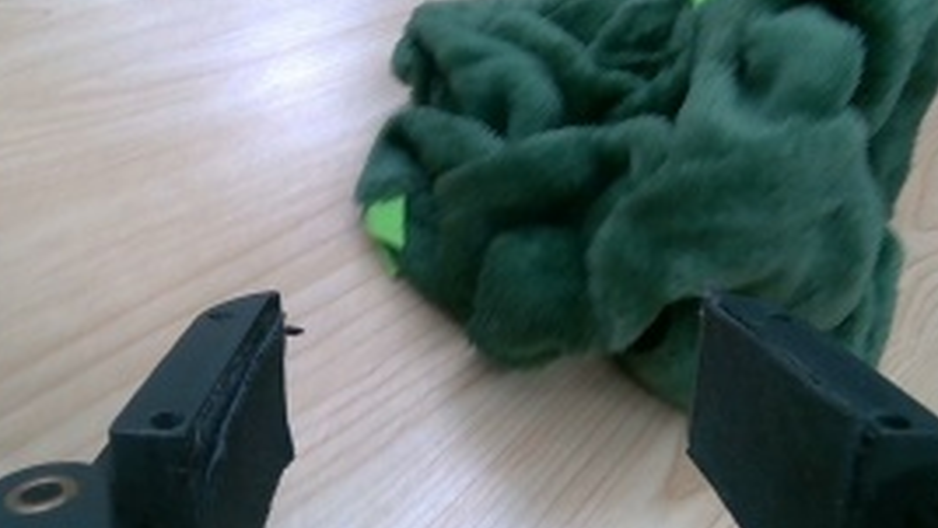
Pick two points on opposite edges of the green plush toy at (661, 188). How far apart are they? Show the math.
Real span ≈ 13.8 cm
Endpoints: (373, 230), (910, 152)
Apparent span = √((910 − 373)² + (230 − 152)²) = 543 px
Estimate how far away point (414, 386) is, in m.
0.201
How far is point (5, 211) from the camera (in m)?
0.227
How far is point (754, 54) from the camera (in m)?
0.164
